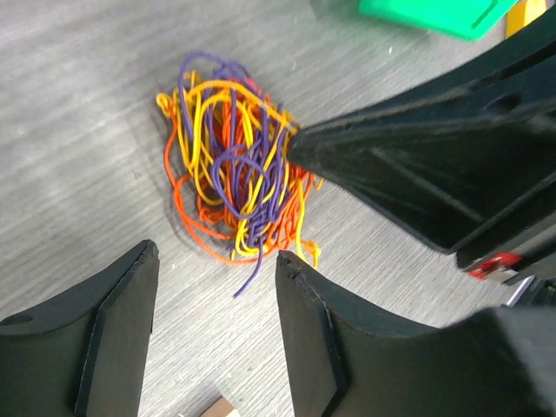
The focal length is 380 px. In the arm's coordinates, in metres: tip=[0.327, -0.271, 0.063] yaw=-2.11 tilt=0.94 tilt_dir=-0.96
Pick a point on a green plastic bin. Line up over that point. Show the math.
Green plastic bin: pixel (462, 17)
Going straight down, the gripper lands at: (165, 240)
Error right in the picture ~ 0.197 m
Error up in the picture ~ 0.145 m
Picture right, in the arm's axes = (cos(yaw), sin(yaw)) = (cos(-2.11), sin(-2.11)) = (-0.513, -0.858)
Picture up, in the arm's axes = (-sin(yaw), cos(yaw)) = (0.858, -0.513)
Move = error right * picture right + error up * picture up = 0.197 * (-0.513, -0.858) + 0.145 * (0.858, -0.513) = (0.023, -0.243) m
Target = tip + move = (0.327, -0.271) + (0.023, -0.243) = (0.350, -0.514) m
Distance to move = sqrt(0.023**2 + (-0.243)**2) = 0.244 m
Lined up before moving (within 0.02 m)? 0.244 >= 0.02, so no
